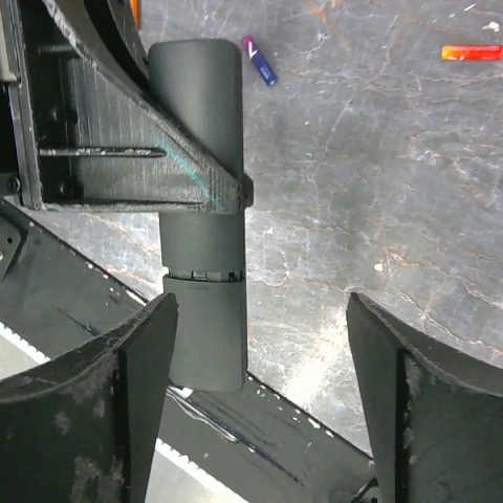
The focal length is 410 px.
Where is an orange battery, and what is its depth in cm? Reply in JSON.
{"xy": [451, 51], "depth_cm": 30.8}
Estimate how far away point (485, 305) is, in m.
0.34
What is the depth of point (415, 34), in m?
0.32
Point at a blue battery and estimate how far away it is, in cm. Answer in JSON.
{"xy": [258, 58], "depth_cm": 33.5}
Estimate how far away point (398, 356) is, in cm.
9.1
